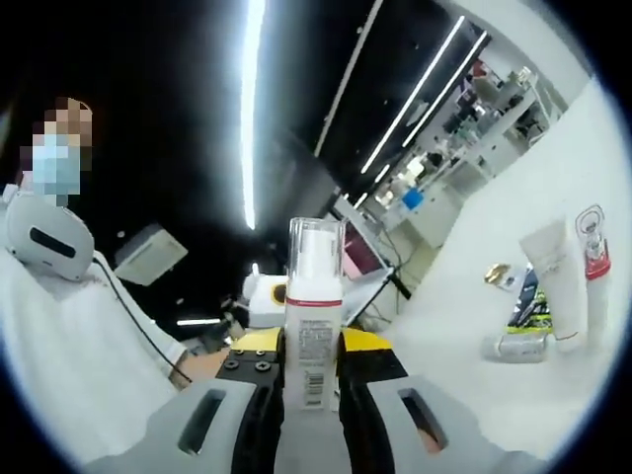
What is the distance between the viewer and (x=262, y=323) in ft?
0.72

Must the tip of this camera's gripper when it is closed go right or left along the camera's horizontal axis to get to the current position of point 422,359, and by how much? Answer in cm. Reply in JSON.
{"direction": "right", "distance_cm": 22.4}

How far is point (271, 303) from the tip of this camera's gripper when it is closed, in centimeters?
11.7

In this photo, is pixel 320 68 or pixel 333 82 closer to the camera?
pixel 320 68

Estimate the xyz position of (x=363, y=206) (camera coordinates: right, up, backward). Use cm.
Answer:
(139.7, 86.5, -557.2)

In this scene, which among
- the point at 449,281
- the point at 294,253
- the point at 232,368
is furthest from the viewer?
the point at 449,281

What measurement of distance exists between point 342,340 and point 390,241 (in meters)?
3.63

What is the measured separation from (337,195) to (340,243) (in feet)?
1.69

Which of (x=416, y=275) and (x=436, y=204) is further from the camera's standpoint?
(x=416, y=275)

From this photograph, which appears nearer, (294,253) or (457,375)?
(294,253)

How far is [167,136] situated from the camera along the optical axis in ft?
5.07

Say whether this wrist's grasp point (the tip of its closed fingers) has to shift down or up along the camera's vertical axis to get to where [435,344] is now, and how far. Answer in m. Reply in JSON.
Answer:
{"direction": "down", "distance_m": 0.177}

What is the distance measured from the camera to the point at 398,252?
3.57m

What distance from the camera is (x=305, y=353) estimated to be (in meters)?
0.10

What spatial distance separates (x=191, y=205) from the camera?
247.6 cm

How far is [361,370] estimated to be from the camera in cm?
7.1

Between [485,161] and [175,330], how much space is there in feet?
22.12

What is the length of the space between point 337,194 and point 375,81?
12.033 ft

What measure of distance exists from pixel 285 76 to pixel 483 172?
2.32 m

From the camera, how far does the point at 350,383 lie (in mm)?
65

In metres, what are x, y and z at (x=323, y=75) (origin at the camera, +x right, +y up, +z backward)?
(0.142, 2.158, -2.157)

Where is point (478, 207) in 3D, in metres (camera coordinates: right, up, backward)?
(0.772, 0.143, -0.745)

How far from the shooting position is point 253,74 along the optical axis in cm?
135.7

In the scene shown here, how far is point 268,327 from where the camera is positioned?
21.9 cm

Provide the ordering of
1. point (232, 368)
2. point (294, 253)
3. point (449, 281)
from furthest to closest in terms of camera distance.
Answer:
point (449, 281) → point (294, 253) → point (232, 368)

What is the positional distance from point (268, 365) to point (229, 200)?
3.17m

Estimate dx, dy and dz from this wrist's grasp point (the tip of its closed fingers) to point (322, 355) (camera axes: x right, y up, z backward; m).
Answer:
(-0.006, -0.006, 0.031)
